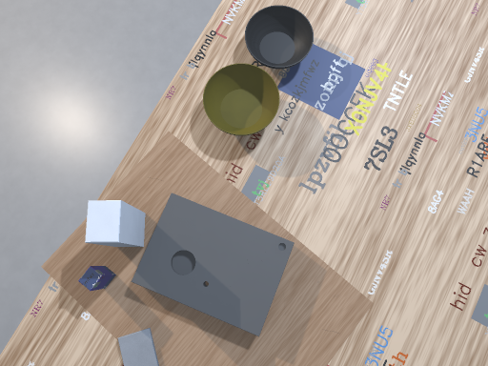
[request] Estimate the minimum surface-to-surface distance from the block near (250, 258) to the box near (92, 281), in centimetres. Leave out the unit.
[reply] 3
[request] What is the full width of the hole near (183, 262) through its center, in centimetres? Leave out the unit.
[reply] 3
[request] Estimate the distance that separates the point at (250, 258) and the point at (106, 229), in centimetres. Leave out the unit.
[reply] 18
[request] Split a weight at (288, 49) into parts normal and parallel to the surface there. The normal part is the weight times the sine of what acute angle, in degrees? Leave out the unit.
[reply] 90
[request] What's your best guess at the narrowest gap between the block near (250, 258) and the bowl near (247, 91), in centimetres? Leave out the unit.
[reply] 10
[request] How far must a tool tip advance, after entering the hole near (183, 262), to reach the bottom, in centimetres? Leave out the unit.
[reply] 1
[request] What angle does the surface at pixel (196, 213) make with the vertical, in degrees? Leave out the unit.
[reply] 90
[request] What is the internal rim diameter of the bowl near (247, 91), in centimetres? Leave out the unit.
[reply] 10
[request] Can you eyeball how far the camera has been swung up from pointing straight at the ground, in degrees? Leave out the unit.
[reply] 12
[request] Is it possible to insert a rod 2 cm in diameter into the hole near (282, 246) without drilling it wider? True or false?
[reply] False.
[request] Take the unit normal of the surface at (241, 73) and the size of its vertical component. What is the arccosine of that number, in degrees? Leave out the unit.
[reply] 59
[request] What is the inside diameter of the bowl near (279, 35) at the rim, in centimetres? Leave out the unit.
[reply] 10
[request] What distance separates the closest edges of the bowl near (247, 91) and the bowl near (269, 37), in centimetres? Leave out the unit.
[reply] 1
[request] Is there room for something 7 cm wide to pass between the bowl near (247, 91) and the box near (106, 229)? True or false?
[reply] True.
